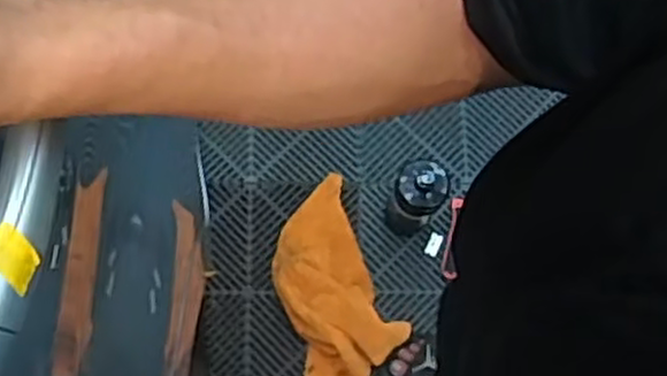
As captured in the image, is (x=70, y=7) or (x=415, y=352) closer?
(x=70, y=7)

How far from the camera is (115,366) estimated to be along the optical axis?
138.0 cm

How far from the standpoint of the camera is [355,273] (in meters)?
1.430

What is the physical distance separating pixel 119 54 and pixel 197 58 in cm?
3.3

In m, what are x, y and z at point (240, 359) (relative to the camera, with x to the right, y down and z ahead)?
(-0.156, 0.289, 1.399)

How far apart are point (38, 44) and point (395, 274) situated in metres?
1.172

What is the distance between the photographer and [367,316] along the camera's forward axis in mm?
1386

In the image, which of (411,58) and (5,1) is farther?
(411,58)

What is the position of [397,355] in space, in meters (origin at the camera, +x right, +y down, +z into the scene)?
(0.107, 0.280, 1.383)

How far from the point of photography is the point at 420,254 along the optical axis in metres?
1.453

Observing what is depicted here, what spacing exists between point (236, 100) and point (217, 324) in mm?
1088

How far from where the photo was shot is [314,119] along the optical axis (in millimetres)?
390

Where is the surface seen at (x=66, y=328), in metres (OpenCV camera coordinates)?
(-0.435, 0.228, 1.348)

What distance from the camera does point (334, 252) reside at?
4.690ft

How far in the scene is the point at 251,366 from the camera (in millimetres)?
1400

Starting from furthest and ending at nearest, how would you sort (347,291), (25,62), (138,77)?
(347,291) > (138,77) > (25,62)

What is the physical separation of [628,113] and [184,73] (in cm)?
17.7

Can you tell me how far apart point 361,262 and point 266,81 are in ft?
3.578

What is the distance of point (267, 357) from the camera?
140.9cm

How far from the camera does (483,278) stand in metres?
0.484

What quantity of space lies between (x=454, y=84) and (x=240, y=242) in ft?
3.468

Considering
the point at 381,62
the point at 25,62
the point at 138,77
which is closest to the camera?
the point at 25,62

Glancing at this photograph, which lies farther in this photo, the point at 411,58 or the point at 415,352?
the point at 415,352
